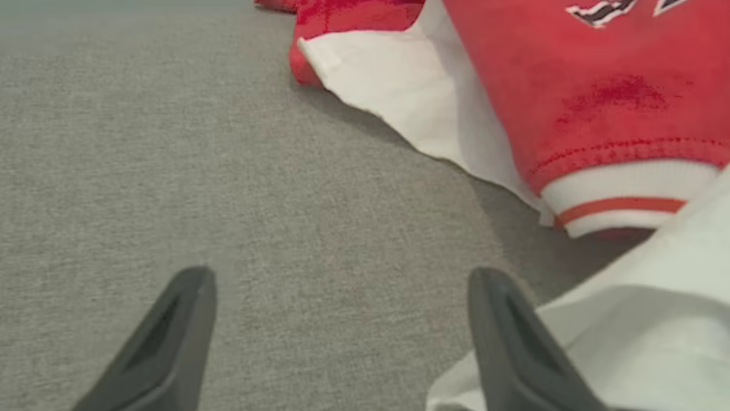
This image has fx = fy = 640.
Operator: Please tell me the depth of the garment at (659, 104) as seen from the camera. Use centimetres.
Robot: roughly 17.0 centimeters
Operator: The spot at pixel (372, 164) is how far from the camera, in centimetres?
Robot: roughly 24.1 centimeters
Operator: distance camera the spot at pixel (309, 318)
Use centimetres.
Robot: roughly 18.2 centimeters
Operator: Which is closer to the camera if you compare the spot at pixel (253, 113) and the spot at pixel (630, 188)?
Robot: the spot at pixel (630, 188)
